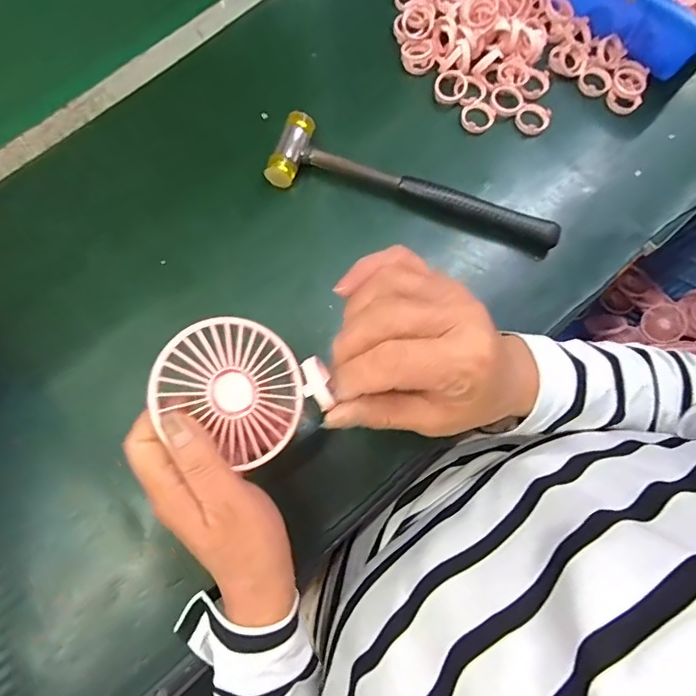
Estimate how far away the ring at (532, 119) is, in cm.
42.2
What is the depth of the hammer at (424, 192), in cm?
39.9
